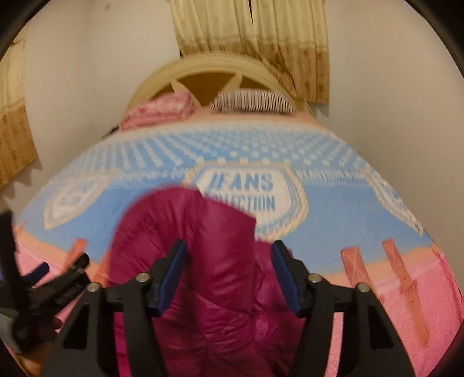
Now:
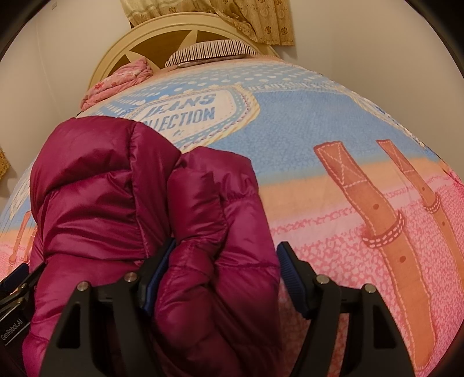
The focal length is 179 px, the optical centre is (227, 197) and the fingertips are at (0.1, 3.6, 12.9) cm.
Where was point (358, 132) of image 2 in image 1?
[371, 235]
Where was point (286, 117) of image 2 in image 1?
[326, 219]
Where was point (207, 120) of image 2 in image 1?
[270, 211]
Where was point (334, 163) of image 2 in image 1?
[350, 264]
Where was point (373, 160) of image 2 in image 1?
[376, 260]
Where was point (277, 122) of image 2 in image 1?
[320, 225]
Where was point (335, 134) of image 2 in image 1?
[356, 238]
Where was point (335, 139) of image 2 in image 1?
[355, 243]
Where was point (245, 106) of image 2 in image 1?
[297, 202]
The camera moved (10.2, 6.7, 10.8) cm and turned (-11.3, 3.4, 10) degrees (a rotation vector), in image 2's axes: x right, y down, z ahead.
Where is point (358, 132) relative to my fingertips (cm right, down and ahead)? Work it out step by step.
In image 1: (371, 235)
Lens distortion: too large to triangulate
Depth ≈ 20.6 cm
Right of the camera ≈ 20.2 cm
Down from the camera ≈ -10.1 cm
From the fingertips = (right, down, depth) - fingertips = (20.2, -10.1, 20.6) - (0.1, 3.6, 12.9) = (20.1, -13.7, 7.7) cm
Is that point where the fingertips would close? no
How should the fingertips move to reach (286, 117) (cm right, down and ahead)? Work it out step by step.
In image 1: (326, 219)
Lens distortion: too large to triangulate
Depth ≈ 24.8 cm
Right of the camera ≈ 9.3 cm
Down from the camera ≈ -12.5 cm
From the fingertips = (right, down, depth) - fingertips = (9.3, -12.5, 24.8) - (0.1, 3.6, 12.9) = (9.2, -16.1, 11.9) cm
Is that point where the fingertips would close? no
